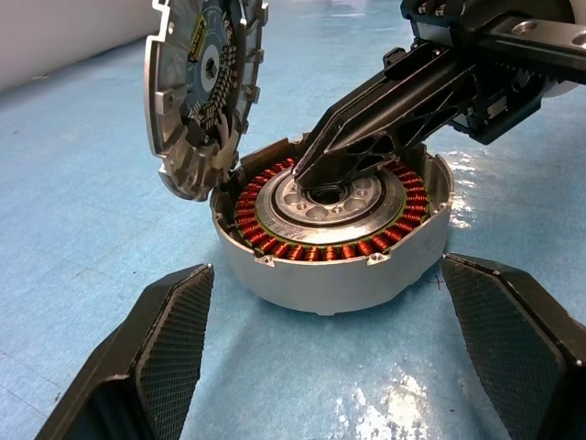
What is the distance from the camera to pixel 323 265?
10.3cm

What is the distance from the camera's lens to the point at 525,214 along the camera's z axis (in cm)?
15.7

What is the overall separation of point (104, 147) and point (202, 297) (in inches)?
8.36

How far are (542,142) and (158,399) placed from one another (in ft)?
0.734

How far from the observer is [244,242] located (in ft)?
0.422

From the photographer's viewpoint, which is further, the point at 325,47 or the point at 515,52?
the point at 325,47

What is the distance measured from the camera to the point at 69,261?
16.8 cm

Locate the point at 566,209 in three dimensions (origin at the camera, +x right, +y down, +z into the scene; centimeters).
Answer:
(11.9, -0.5, 15.7)

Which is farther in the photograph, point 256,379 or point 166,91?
point 256,379

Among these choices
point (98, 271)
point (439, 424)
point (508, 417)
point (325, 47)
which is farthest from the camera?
point (325, 47)

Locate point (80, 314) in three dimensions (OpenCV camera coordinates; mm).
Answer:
(-85, 37, 142)

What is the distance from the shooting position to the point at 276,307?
135 millimetres

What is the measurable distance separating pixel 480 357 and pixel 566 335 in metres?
0.034

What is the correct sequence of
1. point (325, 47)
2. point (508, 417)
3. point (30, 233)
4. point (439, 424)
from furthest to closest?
1. point (325, 47)
2. point (30, 233)
3. point (439, 424)
4. point (508, 417)

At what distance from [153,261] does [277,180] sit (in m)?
0.067

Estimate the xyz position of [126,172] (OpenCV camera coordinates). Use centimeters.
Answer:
(-10.5, -3.0, 22.7)

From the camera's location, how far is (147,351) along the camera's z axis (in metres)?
0.063

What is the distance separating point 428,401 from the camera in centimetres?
10.3

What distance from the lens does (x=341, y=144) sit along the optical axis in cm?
13.0

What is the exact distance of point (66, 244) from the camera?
17.8cm

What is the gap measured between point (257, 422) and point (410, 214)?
0.082 metres

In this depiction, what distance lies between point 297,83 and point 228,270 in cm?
21.2

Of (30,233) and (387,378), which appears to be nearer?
(387,378)
